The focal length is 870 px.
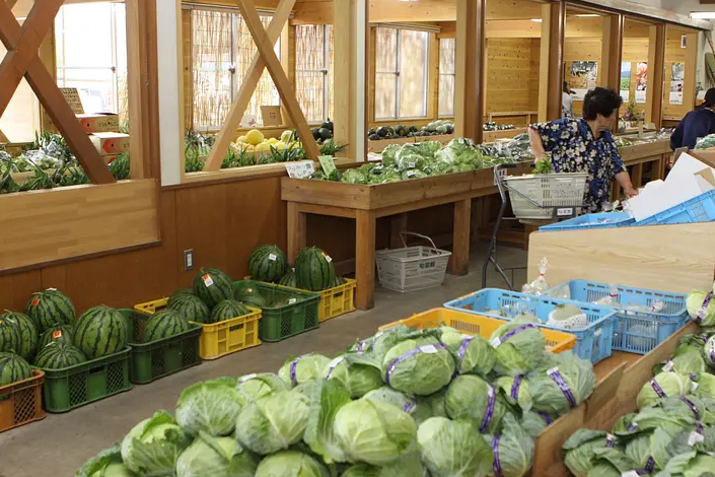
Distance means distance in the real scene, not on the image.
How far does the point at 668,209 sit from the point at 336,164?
3417mm

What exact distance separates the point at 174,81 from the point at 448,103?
455 inches

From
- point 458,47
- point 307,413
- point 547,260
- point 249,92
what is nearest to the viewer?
point 307,413

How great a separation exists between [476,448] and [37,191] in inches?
144

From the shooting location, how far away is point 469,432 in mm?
2191

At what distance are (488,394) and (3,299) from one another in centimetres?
336

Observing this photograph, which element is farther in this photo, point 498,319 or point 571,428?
point 498,319

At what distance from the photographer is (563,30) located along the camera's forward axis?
1067 cm

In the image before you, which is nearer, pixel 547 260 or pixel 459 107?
pixel 547 260

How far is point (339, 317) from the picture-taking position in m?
6.35

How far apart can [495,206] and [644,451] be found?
24.9 ft

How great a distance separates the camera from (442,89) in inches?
653

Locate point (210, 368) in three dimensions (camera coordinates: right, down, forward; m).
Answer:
(-0.87, 0.77, 5.17)

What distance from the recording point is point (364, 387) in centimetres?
240

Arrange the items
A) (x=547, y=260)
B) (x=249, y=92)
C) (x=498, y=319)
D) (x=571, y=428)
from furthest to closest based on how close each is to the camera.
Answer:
(x=249, y=92) → (x=547, y=260) → (x=498, y=319) → (x=571, y=428)

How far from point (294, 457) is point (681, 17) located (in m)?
14.4

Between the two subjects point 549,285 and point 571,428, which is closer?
point 571,428

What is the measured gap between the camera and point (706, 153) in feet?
22.9

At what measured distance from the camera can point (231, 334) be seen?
5432 mm

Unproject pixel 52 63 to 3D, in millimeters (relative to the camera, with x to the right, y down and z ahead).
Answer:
(-3100, -1777, 8859)

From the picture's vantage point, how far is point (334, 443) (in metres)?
2.00

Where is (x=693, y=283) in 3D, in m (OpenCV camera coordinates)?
(1.67, 0.22, 4.28)

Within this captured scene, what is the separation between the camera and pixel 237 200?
6386 millimetres
